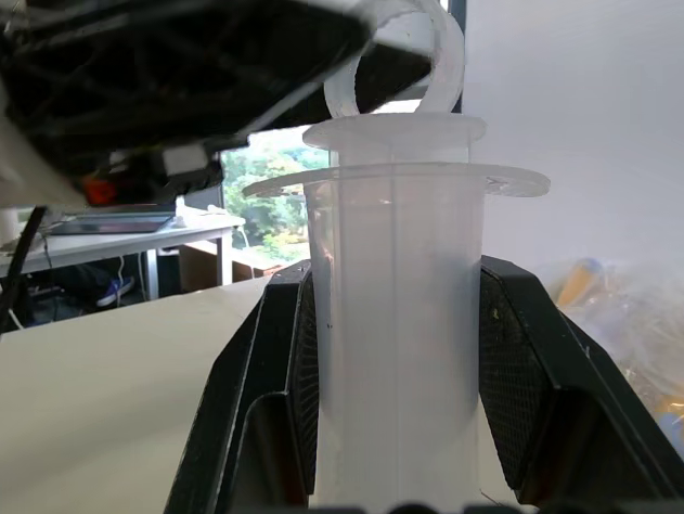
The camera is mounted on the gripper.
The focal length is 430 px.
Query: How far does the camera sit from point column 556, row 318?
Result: ~6.8 centimetres
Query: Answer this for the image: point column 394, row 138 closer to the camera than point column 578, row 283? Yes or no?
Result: yes
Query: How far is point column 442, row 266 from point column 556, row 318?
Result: ~2.0 centimetres
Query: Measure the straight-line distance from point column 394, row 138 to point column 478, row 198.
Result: ~1.9 centimetres
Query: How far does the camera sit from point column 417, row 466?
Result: ~8.5 centimetres
